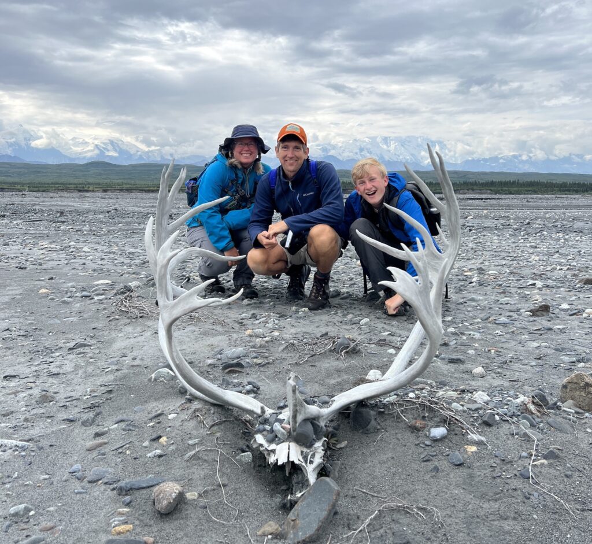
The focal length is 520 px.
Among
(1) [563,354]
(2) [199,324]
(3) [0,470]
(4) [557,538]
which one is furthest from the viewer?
(2) [199,324]

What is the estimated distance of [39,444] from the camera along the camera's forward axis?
11.5 ft

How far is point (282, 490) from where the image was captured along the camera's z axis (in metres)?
3.07

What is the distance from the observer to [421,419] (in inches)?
141

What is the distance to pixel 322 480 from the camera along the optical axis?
115 inches

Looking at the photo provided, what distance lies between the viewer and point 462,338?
526 centimetres

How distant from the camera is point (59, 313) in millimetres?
6590

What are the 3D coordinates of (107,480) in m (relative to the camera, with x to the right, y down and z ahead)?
(-1.13, 1.25, 3.14)

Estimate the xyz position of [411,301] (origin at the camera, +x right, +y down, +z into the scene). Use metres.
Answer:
(0.70, 0.18, 3.16)

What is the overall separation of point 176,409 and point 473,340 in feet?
9.78

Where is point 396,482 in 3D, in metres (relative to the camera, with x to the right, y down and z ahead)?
(0.59, 1.24, 3.07)

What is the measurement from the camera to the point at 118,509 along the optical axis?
2.90 m

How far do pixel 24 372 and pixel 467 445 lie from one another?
3.81 meters

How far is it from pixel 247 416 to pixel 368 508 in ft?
3.62

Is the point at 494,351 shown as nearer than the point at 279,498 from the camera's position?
No

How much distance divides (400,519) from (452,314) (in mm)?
3717

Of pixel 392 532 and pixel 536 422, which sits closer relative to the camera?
pixel 392 532

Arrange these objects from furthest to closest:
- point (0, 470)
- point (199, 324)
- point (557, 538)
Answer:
point (199, 324), point (0, 470), point (557, 538)

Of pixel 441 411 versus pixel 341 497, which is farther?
pixel 441 411

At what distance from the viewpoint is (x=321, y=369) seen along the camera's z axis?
14.9ft

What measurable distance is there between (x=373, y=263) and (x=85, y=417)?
3.53 metres

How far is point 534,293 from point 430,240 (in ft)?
12.3

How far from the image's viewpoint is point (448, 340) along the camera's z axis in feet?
17.0
